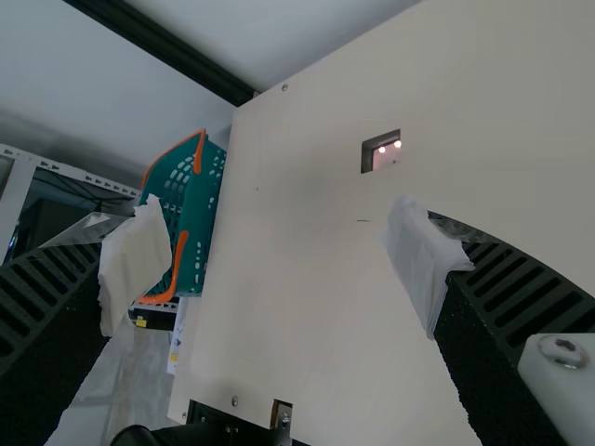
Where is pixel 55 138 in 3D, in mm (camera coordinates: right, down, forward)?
(-778, -268, 1156)

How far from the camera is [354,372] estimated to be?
0.431 meters

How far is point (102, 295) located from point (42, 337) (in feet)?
0.061

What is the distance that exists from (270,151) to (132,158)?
0.761 metres

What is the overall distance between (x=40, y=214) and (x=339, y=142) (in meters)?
1.085

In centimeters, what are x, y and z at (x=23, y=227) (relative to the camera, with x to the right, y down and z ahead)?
(-90.6, 1.6, 119.1)

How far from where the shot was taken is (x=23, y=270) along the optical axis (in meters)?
0.078

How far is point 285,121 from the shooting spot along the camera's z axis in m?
0.662

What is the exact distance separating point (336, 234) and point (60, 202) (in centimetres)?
113.1

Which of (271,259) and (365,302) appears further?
(271,259)

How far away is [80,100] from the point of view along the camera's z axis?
3.068 feet

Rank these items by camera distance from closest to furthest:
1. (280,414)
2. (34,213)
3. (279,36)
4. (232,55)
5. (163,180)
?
(280,414) → (279,36) → (232,55) → (163,180) → (34,213)

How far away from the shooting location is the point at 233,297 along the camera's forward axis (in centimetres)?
63.4

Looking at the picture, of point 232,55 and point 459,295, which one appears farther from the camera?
point 232,55

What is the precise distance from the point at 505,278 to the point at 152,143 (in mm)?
1174

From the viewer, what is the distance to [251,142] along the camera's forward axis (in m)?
0.725

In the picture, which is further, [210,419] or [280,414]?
[210,419]

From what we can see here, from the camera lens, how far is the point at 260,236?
0.624 meters

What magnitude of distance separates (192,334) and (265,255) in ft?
1.265

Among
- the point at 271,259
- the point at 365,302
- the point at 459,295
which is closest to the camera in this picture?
the point at 459,295

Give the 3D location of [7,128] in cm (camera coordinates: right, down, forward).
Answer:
(-90.5, -29.2, 112.5)

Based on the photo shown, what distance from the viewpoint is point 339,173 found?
53.3 centimetres

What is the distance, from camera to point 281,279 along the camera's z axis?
56.2cm
